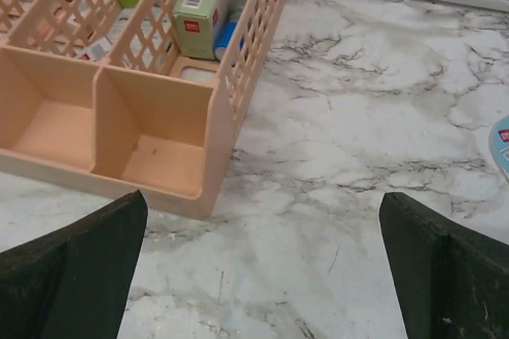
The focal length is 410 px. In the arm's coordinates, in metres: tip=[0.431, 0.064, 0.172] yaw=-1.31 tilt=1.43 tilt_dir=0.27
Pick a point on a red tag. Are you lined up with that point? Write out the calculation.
Red tag: at (506, 135)
Going straight down, the gripper lands at: (272, 294)
Error right in the image ≈ 0.201 m
Error up in the image ≈ 0.128 m
Image right, in the arm's axes = (cos(yaw), sin(yaw)) = (cos(-1.31), sin(-1.31)) = (0.258, -0.966)
Image up, in the arm's axes = (-sin(yaw), cos(yaw)) = (0.966, 0.258)
Move = error right * image right + error up * image up = 0.201 * (0.258, -0.966) + 0.128 * (0.966, 0.258) = (0.176, -0.161) m
Target = tip + move = (0.431, 0.064) + (0.176, -0.161) = (0.607, -0.097) m
Distance to move = sqrt(0.176^2 + (-0.161)^2) = 0.239 m
Lined up (within 0.02 m)? 0.239 >= 0.02, so no
